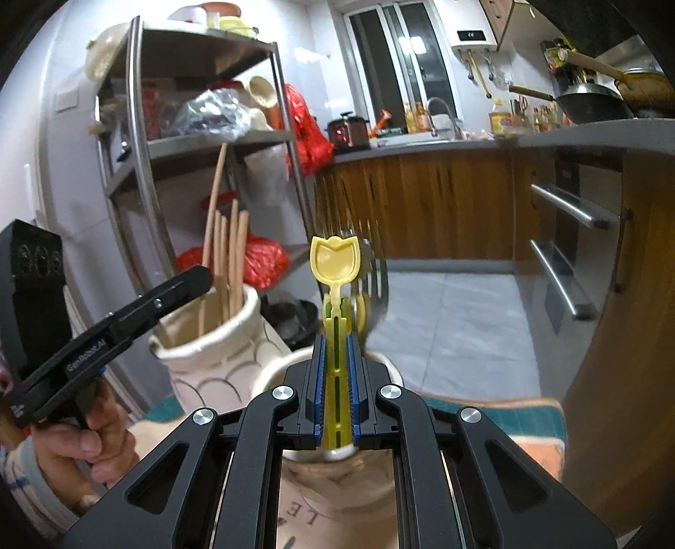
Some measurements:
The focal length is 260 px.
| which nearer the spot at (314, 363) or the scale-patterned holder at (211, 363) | the spot at (314, 363) |
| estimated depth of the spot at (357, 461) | 0.09 m |
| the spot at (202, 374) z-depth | 0.12 m |
